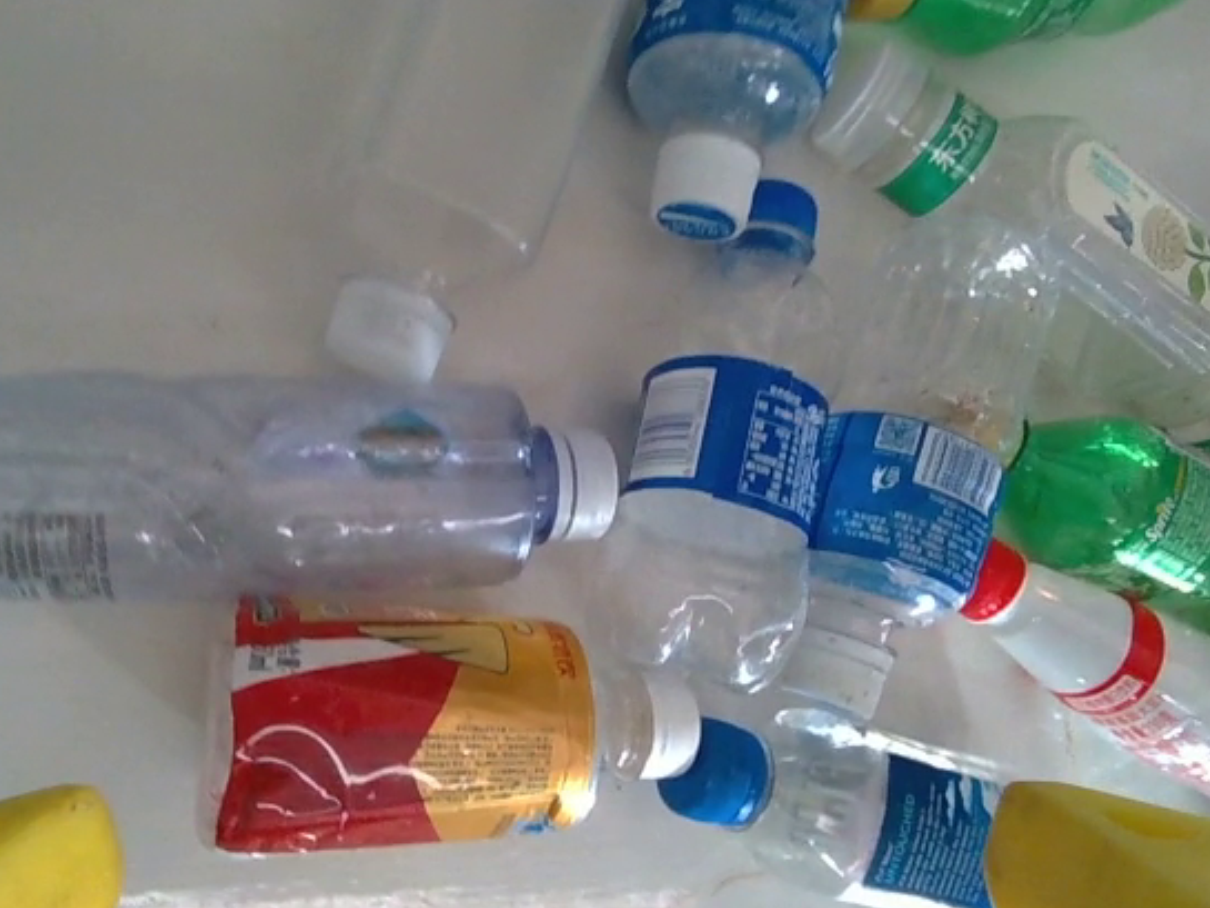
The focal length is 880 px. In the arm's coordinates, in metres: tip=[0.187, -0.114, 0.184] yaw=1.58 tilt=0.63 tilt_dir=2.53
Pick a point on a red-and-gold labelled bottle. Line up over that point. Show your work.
Red-and-gold labelled bottle: pixel (414, 729)
Spot straight below the gripper: (355, 686)
Gap right in the picture ≈ 0.014 m
Gap up in the picture ≈ -0.011 m
Picture right, in the arm's axes = (cos(yaw), sin(yaw)) = (cos(1.58), sin(1.58)) = (-0.009, 1.000)
Picture up, in the arm's axes = (-sin(yaw), cos(yaw)) = (-1.000, -0.009)
Move = gap right × picture right + gap up × picture up = 0.014 × (-0.009, 1.000) + (-0.011) × (-1.000, -0.009) = (0.011, 0.014) m
New position = tip + move = (0.187, -0.114) + (0.011, 0.014) = (0.198, -0.100) m
Distance to move = √(0.011² + 0.014²) = 0.018 m
Lined up already (within 0.02 m)? 0.018 < 0.02, so yes
